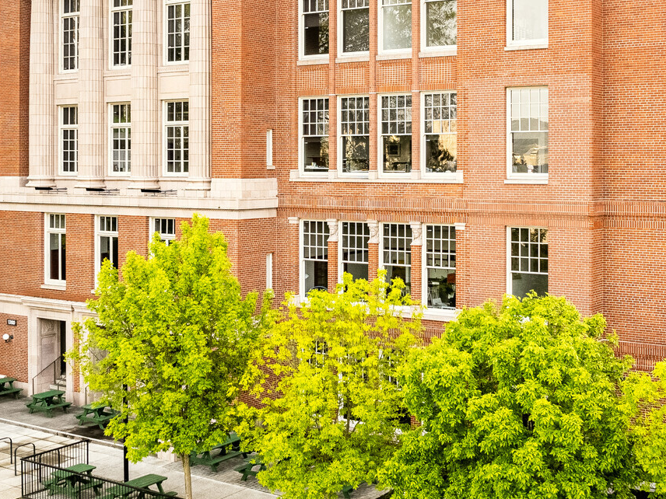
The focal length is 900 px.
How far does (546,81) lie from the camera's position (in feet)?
82.3

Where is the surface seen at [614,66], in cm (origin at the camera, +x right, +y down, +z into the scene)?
(800, -522, 2487)

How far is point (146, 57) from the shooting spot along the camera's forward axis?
3174 centimetres

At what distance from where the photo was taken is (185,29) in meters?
31.4

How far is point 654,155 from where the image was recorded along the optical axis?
80.2ft

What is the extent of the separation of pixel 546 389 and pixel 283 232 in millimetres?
15873

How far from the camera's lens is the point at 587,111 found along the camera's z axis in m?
24.5

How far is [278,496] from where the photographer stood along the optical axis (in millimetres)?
20864

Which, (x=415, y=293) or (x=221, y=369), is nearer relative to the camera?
(x=221, y=369)

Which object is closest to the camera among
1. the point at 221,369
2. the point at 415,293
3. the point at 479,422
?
the point at 479,422

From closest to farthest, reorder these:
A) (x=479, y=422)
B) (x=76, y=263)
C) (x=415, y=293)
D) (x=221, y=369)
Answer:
1. (x=479, y=422)
2. (x=221, y=369)
3. (x=415, y=293)
4. (x=76, y=263)

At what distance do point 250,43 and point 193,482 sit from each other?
14028 mm

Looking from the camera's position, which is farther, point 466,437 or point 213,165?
point 213,165

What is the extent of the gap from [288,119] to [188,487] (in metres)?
12.9

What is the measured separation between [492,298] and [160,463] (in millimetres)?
11145

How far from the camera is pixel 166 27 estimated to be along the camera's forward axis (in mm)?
31760

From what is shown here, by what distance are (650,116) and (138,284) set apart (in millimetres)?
14532

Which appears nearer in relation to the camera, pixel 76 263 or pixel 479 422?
pixel 479 422

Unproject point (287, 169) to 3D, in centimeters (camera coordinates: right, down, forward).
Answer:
(-154, -279, 3066)

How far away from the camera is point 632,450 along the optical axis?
16.9m

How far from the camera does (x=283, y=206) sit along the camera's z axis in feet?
101

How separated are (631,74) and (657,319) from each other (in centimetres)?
689

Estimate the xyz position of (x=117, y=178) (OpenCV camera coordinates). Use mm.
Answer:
(-7827, -2638, 32934)
